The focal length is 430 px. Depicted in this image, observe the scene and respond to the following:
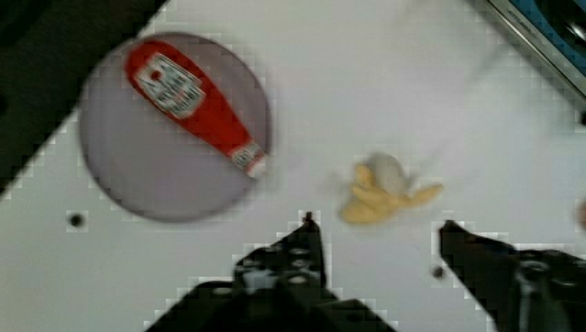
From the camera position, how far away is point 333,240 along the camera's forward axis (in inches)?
22.63

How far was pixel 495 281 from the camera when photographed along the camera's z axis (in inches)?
5.27

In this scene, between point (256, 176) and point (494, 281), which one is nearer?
point (494, 281)

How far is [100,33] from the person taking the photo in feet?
4.408

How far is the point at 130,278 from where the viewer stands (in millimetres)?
570

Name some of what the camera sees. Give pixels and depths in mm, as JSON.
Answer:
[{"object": "banana", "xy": [383, 190], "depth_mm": 563}]

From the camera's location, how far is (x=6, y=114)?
133.4 cm

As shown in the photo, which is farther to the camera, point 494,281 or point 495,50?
point 495,50

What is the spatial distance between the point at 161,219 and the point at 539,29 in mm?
554

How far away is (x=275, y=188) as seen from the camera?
0.576 meters

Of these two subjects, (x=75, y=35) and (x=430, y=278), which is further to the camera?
(x=75, y=35)

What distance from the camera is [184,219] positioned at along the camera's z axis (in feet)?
1.833

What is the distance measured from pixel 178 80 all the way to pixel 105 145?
0.415ft

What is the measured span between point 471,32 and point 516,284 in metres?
0.541

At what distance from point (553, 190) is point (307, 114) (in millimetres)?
350

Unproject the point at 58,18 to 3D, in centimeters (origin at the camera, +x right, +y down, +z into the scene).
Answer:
(-75.6, -45.7, 134.1)

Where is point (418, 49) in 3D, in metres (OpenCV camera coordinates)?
(0.164, -0.157, 0.583)

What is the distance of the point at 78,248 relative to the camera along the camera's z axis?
570 millimetres
